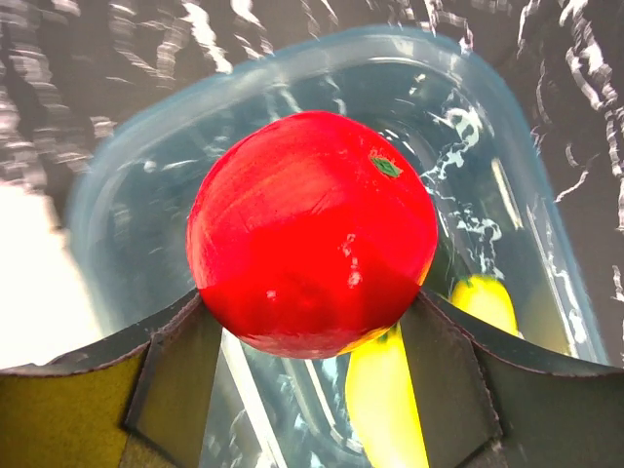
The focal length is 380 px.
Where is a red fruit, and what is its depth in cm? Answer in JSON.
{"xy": [313, 233], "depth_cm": 9.4}
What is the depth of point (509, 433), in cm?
6.5
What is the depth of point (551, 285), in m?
0.267
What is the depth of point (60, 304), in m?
0.285
